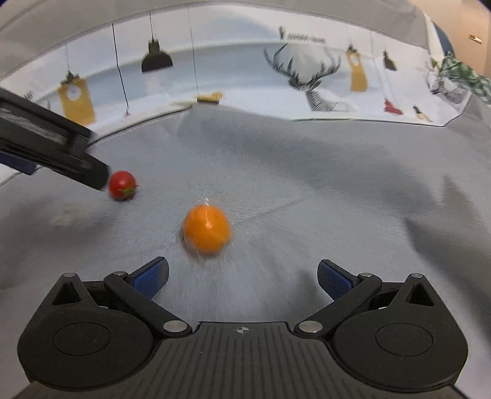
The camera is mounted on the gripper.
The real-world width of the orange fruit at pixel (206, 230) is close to 3.8 cm.
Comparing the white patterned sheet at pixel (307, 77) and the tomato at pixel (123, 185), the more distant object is the white patterned sheet.
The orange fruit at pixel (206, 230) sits 16.6 cm from the camera.
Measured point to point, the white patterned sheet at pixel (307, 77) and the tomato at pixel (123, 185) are 41.8 cm apart.
